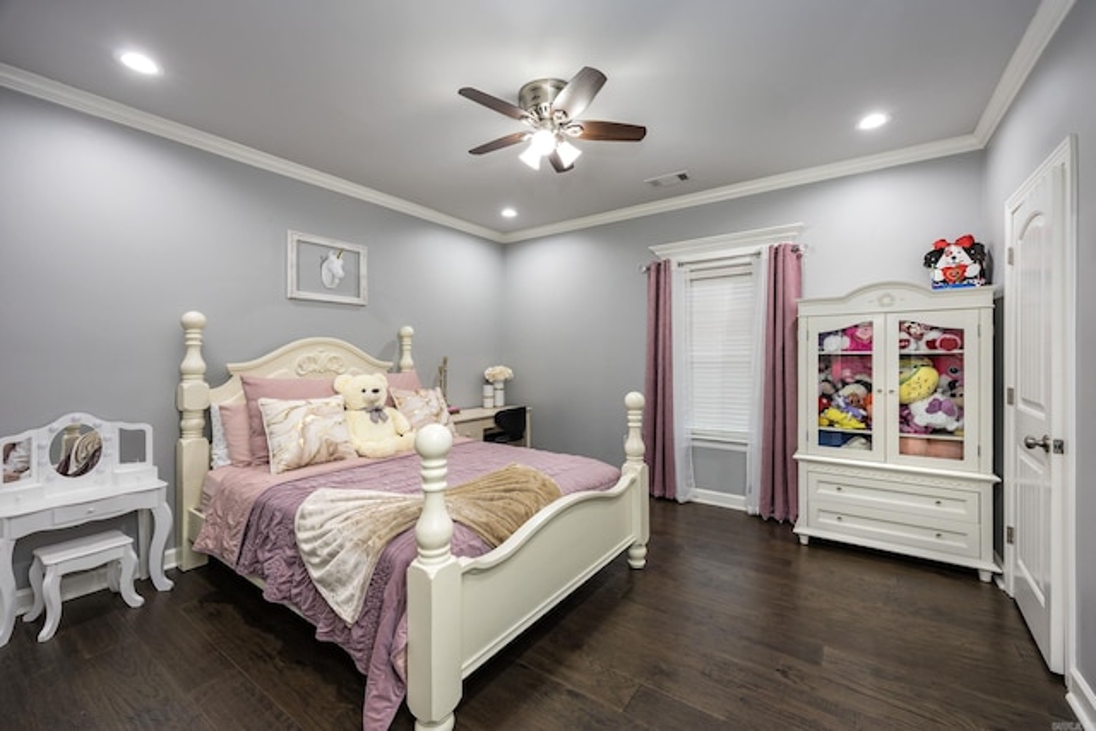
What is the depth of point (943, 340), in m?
2.785
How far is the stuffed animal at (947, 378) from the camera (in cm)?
280.5
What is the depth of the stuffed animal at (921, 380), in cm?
288.7
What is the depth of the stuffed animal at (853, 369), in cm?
313.3
